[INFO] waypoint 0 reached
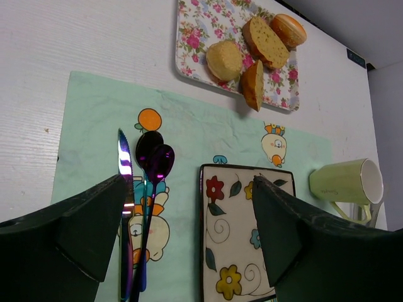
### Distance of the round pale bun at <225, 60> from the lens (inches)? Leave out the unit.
15.7

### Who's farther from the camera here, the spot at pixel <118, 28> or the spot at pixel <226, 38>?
spot at pixel <226, 38>

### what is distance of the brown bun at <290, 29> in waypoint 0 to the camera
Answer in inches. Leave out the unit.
19.9

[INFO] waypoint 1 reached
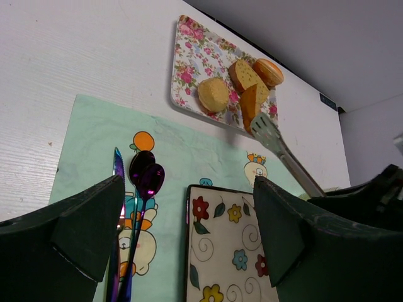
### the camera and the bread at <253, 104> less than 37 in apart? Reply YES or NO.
YES

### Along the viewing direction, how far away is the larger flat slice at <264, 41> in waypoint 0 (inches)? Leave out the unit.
19.0

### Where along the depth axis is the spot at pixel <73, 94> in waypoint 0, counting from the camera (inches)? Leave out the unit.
12.2

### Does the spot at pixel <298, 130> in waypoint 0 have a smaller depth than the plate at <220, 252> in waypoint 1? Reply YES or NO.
NO

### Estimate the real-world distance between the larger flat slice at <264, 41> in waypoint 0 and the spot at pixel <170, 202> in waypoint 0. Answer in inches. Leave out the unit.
14.2

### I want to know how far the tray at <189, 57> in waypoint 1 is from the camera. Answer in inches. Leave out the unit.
19.6

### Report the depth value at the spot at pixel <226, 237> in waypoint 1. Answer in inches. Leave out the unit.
16.9

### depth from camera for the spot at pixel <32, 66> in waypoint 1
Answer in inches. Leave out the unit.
12.9

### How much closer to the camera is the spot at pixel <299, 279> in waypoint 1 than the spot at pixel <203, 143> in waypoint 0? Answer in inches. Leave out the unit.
12.5

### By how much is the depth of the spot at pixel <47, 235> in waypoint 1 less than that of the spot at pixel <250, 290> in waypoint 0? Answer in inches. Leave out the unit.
12.3

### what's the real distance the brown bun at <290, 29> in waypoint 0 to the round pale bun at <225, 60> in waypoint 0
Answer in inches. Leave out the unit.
8.3

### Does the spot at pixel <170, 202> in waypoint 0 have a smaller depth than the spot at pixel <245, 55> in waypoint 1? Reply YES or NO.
YES

